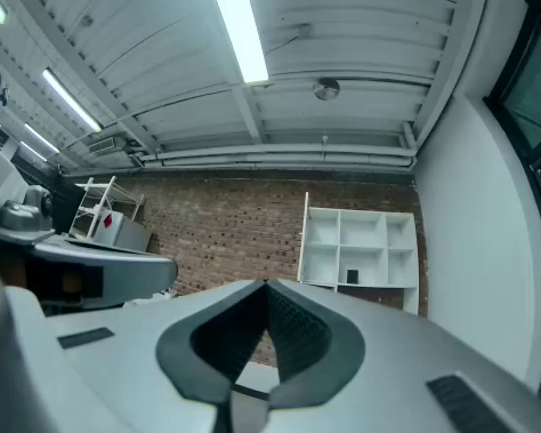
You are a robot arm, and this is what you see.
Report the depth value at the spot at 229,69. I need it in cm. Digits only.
109.9
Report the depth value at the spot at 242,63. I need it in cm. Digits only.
92.3
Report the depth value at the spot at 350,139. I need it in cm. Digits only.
179.9
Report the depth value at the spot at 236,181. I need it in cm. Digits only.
218.1
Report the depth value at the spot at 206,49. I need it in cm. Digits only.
106.3
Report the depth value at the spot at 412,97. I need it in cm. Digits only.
112.9
